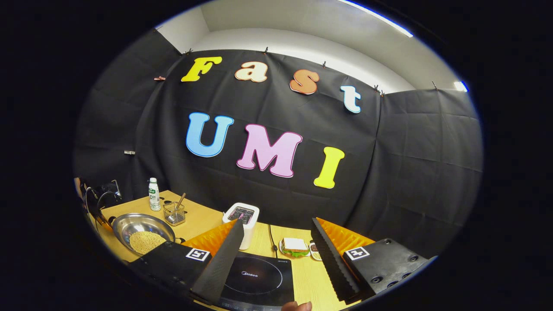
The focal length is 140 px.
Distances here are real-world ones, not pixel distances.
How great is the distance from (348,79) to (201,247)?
5.065 feet

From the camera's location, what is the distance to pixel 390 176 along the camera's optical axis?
820 mm

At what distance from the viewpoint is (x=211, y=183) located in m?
0.862

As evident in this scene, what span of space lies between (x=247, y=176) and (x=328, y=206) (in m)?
0.635

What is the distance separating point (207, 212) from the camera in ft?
2.245

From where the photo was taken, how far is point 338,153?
94.6 centimetres

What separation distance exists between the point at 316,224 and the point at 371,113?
53.23 inches

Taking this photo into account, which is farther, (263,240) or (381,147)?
(381,147)

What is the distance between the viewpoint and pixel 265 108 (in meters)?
0.908

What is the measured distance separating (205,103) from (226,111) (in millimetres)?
182

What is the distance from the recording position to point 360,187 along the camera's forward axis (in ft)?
3.147

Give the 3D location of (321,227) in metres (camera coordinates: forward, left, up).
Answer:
(0.114, -0.042, -0.076)

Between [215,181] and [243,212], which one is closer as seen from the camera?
[243,212]

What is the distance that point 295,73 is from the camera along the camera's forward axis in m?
0.949

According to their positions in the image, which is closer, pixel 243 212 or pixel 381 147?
pixel 243 212

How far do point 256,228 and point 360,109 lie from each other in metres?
1.302

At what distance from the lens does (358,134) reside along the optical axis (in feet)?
3.211

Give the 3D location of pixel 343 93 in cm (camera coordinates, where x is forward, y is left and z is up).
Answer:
(99.0, -57.6, 65.0)

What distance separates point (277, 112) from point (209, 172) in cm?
66.0

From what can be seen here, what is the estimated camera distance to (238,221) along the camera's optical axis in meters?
0.133

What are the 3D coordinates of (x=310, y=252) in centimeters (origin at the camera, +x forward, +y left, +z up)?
(45.2, -14.3, -45.5)
